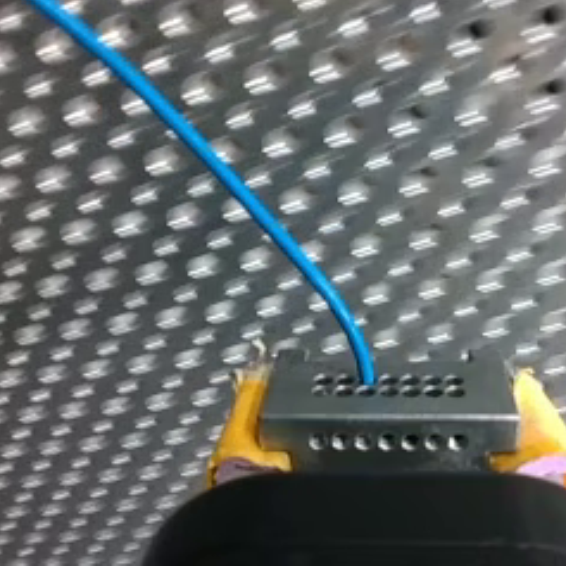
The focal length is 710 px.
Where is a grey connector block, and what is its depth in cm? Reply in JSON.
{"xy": [424, 422], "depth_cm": 11.3}
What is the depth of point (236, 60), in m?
0.211
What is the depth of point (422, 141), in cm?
21.9
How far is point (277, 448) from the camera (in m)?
0.115
